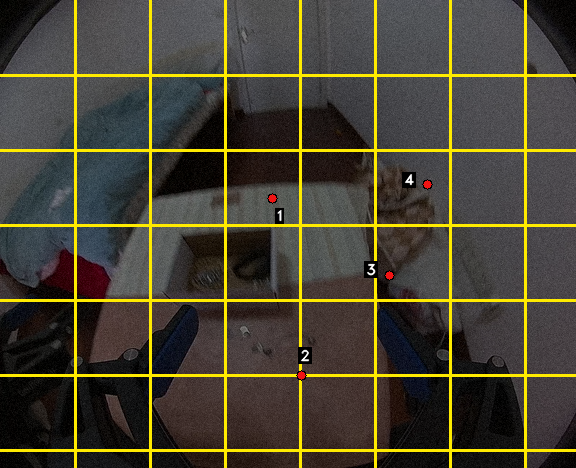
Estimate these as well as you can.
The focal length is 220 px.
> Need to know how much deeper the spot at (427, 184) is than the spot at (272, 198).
0.268 meters
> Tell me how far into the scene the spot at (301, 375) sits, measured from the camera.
0.287 meters
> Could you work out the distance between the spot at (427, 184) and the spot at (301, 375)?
0.905 meters
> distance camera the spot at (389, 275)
0.742 meters
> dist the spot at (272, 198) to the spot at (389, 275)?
0.514 meters
